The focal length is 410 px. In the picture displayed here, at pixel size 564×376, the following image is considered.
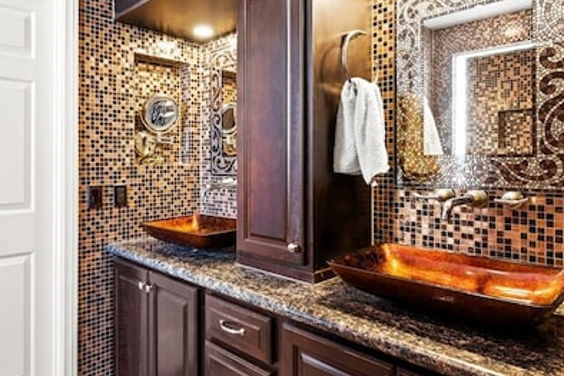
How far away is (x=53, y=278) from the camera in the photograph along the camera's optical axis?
2.08 meters

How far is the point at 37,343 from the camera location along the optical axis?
205 cm

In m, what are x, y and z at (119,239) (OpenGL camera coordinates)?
(-0.92, -0.29, -2.30)

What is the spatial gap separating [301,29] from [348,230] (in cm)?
81

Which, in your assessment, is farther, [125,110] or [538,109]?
[125,110]

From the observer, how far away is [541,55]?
138 cm

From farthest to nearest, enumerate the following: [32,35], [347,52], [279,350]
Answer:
[32,35] > [347,52] > [279,350]

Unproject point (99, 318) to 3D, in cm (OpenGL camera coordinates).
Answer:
(-99, -70, -222)

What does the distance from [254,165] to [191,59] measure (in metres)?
1.23

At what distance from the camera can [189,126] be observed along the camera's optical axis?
105 inches

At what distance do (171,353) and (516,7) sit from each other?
1918 millimetres

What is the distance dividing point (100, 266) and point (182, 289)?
0.73 meters

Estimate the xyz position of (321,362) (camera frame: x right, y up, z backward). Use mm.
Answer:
(115, -518, -1257)

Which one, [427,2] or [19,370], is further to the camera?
[19,370]

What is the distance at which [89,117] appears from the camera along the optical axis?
2.13 m

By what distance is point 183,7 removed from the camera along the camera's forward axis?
206cm

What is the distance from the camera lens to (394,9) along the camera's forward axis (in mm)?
1728

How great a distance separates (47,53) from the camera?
2020mm

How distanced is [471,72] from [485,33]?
0.14 m

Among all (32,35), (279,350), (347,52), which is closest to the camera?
(279,350)

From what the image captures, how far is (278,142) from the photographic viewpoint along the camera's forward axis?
1.65 m

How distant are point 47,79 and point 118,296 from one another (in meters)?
1.18
